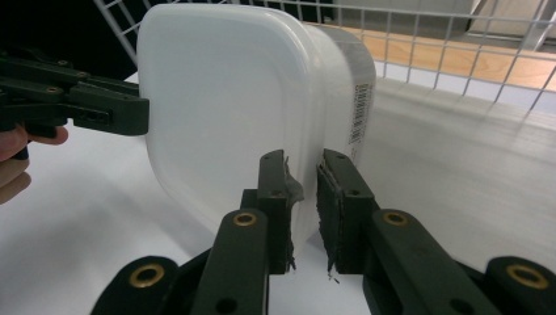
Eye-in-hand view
The scene depth at the spot at pixel (x=396, y=150) is 0.234 m.
Measured from the camera, the container at (x=223, y=99) is 0.147 m away.
From where the picture was taken, the spot at pixel (x=266, y=133) is about 0.128 m away.
